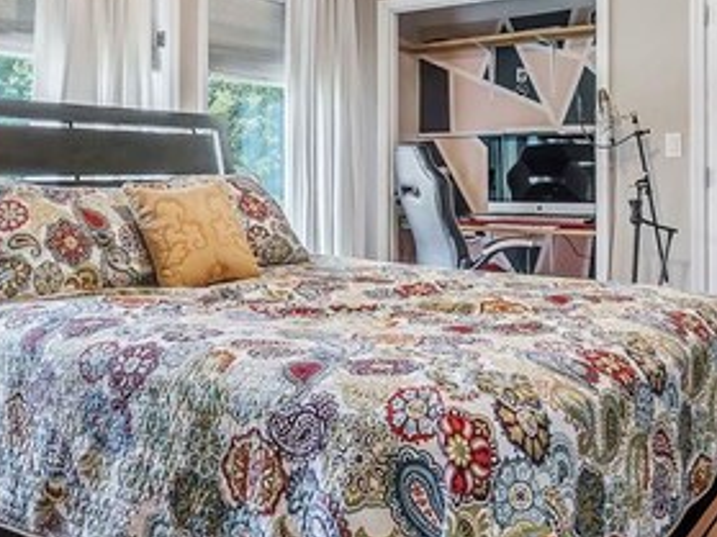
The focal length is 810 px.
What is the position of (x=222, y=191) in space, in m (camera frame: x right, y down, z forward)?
(-0.49, -0.28, 2.84)

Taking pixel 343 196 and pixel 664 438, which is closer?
pixel 664 438

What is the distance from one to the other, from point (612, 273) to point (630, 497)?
2.84 metres

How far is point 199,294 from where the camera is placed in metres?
2.34

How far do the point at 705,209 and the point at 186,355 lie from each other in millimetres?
3116

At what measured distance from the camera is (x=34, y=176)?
9.55 feet

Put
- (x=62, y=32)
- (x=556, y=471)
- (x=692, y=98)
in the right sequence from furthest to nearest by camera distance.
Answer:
(x=692, y=98)
(x=62, y=32)
(x=556, y=471)

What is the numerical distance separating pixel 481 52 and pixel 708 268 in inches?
96.4

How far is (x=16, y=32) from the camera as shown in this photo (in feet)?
10.0

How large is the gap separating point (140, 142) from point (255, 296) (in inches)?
51.7

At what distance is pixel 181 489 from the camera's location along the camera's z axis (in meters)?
1.54

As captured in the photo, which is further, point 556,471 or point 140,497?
point 140,497

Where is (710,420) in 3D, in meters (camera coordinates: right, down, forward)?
(0.80, 0.33, 1.94)

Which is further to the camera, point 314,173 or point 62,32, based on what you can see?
point 314,173

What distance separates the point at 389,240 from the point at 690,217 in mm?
1816

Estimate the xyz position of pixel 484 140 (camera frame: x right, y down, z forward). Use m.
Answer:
(0.89, -0.92, 5.68)

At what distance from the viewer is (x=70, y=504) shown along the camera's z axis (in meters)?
1.74

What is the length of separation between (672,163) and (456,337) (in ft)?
9.03

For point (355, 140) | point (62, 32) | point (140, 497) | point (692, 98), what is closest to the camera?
point (140, 497)

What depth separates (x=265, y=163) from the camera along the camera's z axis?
4414mm

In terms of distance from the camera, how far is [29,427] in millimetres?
1827

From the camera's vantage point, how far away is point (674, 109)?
13.1 feet

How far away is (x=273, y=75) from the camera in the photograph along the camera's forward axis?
4349mm
